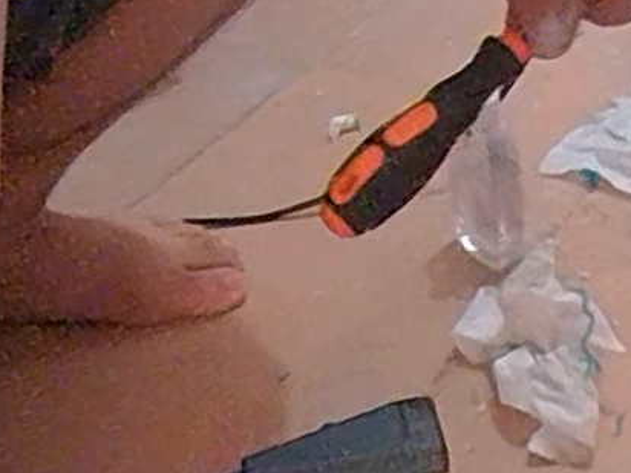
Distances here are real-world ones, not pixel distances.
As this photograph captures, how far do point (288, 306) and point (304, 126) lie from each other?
0.213m

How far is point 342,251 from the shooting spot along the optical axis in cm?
64.9

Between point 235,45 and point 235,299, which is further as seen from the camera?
point 235,45

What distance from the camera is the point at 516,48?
1.142 feet

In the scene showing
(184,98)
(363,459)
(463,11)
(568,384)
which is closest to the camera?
(363,459)

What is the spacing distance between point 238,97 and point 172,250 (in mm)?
218

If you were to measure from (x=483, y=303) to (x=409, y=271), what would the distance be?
76 millimetres

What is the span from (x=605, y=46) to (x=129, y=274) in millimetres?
455

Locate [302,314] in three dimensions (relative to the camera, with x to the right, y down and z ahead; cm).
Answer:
(-0.8, 4.9, 62.0)

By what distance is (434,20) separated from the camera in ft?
3.068

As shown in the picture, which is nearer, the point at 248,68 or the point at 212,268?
the point at 212,268

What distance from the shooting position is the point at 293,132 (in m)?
0.789

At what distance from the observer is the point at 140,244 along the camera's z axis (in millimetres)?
659

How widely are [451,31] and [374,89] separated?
5.19 inches

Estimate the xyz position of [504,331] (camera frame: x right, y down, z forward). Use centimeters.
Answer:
(10.6, 5.3, 54.5)

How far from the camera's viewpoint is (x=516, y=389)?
0.509 meters

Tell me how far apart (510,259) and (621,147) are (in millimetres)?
143

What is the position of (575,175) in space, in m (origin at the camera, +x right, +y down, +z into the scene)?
(0.183, -0.043, 0.681)

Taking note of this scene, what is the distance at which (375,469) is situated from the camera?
0.324m

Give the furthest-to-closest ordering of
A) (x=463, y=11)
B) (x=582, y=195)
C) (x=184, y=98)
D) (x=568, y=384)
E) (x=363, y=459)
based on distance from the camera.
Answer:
(x=463, y=11) → (x=184, y=98) → (x=582, y=195) → (x=568, y=384) → (x=363, y=459)

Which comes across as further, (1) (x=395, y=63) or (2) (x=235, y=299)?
(1) (x=395, y=63)

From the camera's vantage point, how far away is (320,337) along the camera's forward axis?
0.605m

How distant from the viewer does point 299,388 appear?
0.577 m
